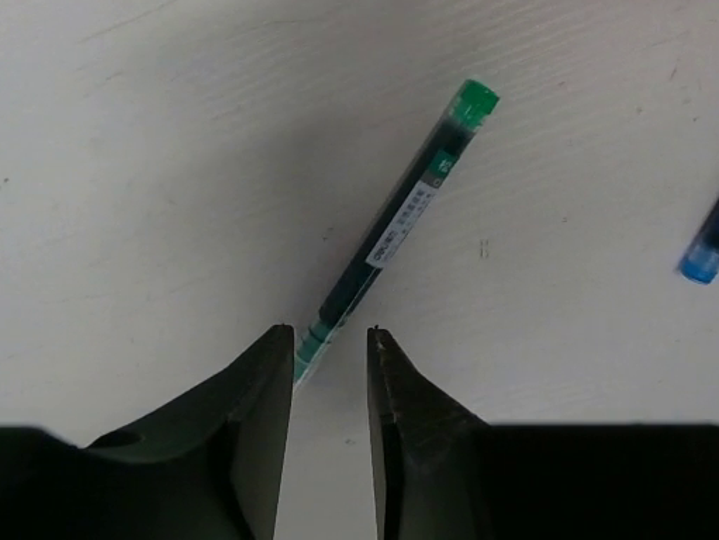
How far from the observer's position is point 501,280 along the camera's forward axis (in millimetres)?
181

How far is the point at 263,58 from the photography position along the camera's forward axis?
0.462ft

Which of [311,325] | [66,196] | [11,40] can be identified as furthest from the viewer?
[311,325]

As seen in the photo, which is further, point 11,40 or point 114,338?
point 114,338

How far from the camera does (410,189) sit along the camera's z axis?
157 mm

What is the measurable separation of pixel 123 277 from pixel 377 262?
8.1 centimetres

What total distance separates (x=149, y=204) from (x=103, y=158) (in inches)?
0.70

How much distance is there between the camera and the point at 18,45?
0.448 ft

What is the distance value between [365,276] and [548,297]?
0.064 metres

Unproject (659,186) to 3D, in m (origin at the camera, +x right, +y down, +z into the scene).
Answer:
(0.089, -0.025, 0.165)

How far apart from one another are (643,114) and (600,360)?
0.091 meters

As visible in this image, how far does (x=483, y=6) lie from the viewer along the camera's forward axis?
0.137 meters

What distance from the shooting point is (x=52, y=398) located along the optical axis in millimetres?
202

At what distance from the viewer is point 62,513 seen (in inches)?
1.59

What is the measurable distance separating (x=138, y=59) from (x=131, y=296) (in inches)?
2.97

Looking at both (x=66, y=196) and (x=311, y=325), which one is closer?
(x=66, y=196)

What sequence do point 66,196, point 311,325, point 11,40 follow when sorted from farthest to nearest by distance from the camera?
point 311,325 > point 66,196 > point 11,40

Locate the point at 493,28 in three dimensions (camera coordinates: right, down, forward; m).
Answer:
(0.034, -0.061, 0.140)

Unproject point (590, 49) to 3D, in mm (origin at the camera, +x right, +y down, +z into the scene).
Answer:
(59, -57, 143)

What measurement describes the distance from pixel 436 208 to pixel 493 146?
2.4cm

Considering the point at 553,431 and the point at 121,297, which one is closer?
the point at 553,431

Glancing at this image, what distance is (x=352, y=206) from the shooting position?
164 millimetres

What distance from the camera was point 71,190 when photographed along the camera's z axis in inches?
6.21
